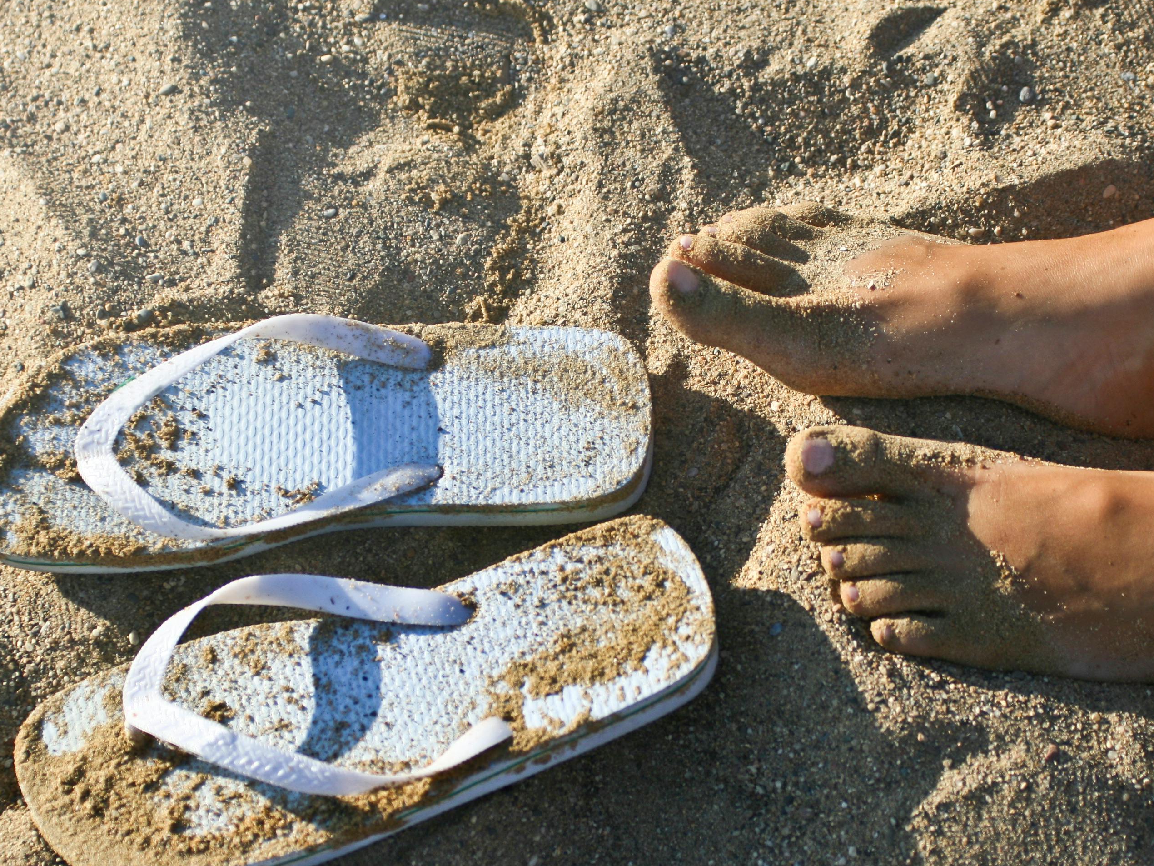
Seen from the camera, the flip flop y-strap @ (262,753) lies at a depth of 50.1 cm.
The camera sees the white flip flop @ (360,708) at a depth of 53.1 cm.
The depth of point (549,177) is 65.8 cm.
